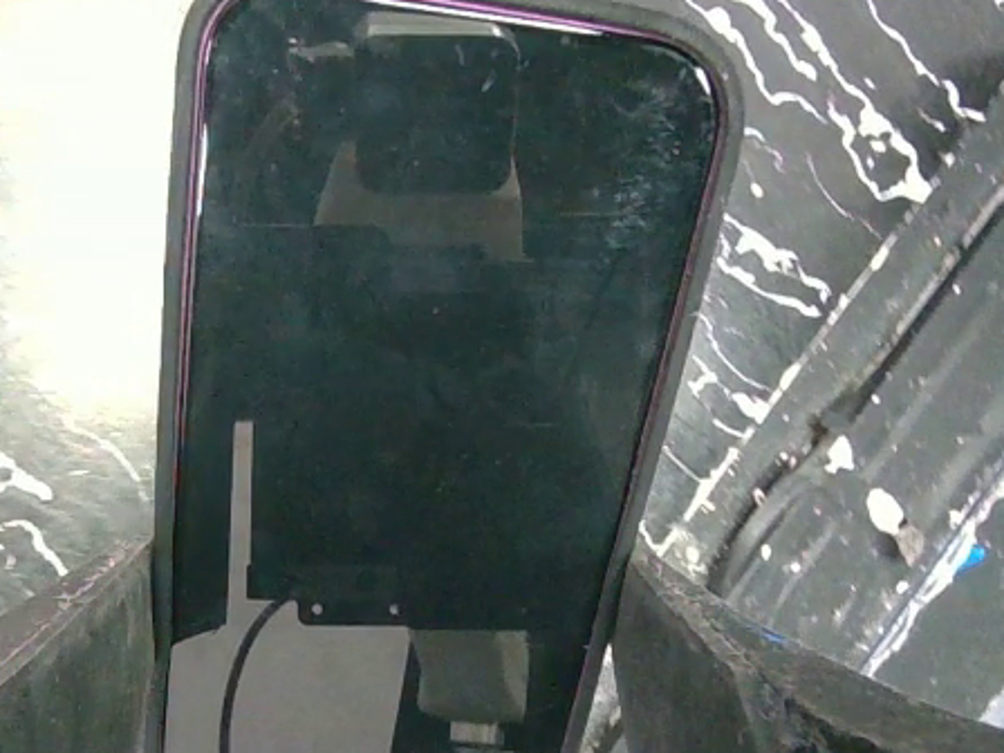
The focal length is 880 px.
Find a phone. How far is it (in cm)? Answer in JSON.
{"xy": [447, 187], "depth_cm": 11.4}
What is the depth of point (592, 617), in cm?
13.9
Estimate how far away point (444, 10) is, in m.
0.108
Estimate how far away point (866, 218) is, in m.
0.319
